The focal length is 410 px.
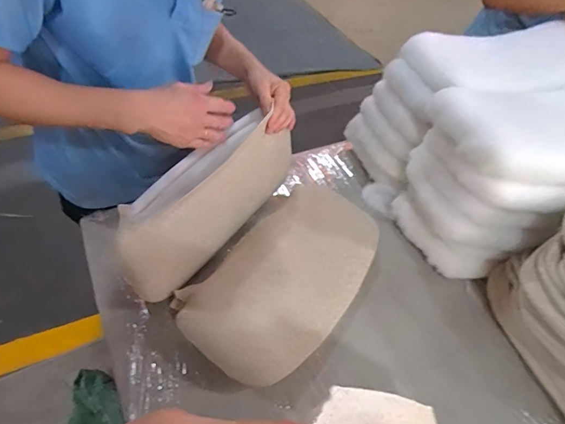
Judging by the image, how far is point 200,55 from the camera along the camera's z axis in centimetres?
72.5

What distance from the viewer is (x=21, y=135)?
230.6 centimetres

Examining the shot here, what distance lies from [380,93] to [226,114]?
0.440m

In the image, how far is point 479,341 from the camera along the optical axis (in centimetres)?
78.3

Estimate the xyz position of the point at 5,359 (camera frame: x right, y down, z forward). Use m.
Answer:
(-0.996, 0.531, 1.445)

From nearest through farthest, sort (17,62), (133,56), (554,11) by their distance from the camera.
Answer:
(17,62)
(133,56)
(554,11)

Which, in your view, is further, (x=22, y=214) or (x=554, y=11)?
(x=22, y=214)

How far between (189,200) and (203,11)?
1.042 ft

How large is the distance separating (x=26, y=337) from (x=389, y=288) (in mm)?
1400

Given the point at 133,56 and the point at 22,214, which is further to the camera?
the point at 22,214

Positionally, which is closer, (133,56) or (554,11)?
(133,56)

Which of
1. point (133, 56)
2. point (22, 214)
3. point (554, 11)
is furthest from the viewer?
point (22, 214)

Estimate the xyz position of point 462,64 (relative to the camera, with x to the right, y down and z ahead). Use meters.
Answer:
(0.359, -0.296, 0.830)

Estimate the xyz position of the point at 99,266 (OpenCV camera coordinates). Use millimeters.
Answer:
(-365, 108, 802)

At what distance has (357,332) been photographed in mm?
781

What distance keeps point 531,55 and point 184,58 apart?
738mm

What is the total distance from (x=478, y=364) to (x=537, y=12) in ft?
2.872

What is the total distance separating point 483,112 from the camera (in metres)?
0.707

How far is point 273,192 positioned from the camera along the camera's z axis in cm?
95.0

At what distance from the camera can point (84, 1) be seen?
53.4 cm

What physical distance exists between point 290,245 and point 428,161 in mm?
311

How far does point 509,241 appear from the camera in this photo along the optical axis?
0.778 m

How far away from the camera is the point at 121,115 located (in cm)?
57.2
